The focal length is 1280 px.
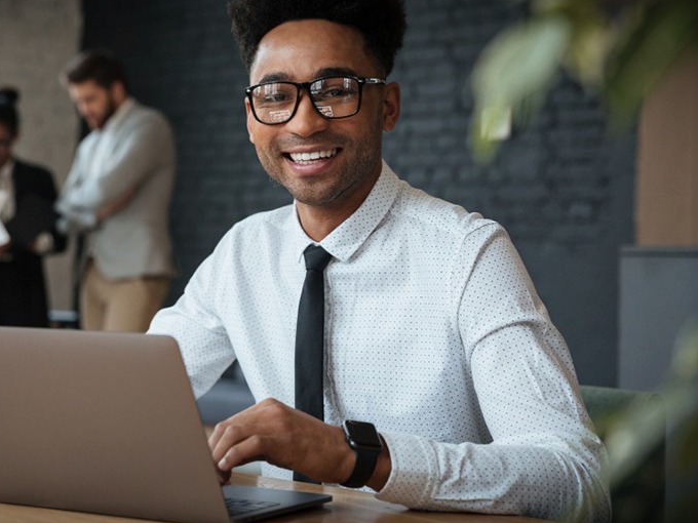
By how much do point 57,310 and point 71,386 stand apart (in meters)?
5.70

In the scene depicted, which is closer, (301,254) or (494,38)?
(301,254)

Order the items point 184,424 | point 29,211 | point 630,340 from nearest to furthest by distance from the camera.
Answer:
1. point 184,424
2. point 630,340
3. point 29,211

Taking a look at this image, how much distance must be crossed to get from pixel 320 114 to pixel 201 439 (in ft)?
2.24

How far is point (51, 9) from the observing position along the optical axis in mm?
6623

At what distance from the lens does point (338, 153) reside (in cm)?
166

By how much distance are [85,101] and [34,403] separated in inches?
147

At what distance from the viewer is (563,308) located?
16.9 feet

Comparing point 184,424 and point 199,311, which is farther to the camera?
point 199,311

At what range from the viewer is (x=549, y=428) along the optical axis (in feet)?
4.57

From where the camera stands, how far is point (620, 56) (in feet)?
1.31

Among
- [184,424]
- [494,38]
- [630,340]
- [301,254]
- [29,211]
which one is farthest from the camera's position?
[494,38]

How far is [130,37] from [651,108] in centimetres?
324

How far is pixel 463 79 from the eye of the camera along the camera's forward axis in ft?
17.9

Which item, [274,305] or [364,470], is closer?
[364,470]

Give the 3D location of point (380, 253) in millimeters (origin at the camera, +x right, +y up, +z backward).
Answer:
(40, 10, -1659)

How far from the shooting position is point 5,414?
1.20 metres

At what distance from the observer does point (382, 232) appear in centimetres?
168

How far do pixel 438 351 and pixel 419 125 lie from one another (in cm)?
410

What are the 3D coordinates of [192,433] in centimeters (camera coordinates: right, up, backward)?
(-13, -15, -108)

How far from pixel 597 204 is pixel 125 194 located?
1838 millimetres

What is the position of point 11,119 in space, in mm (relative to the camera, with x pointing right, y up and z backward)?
(-1235, 522, -4588)

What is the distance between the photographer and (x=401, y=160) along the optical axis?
5717mm
